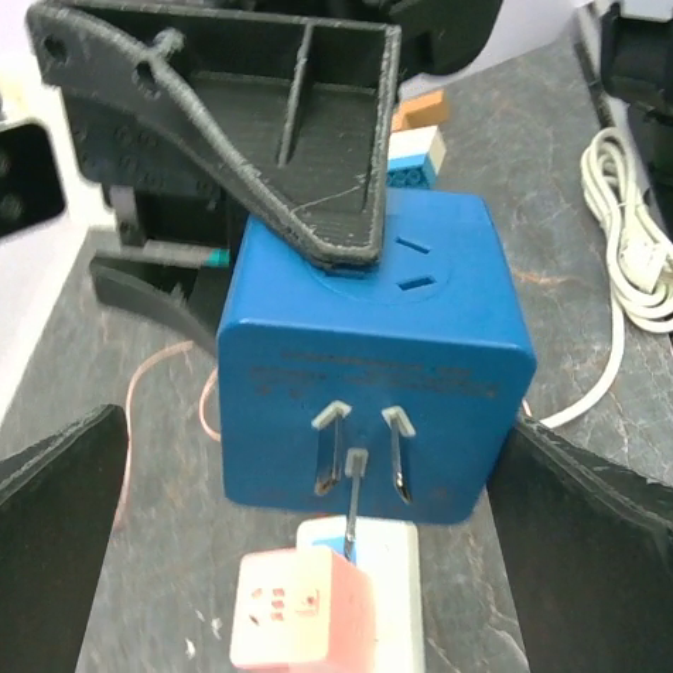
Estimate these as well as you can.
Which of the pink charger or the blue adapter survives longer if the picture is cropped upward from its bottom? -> the blue adapter
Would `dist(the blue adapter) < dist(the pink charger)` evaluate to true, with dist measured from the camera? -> yes
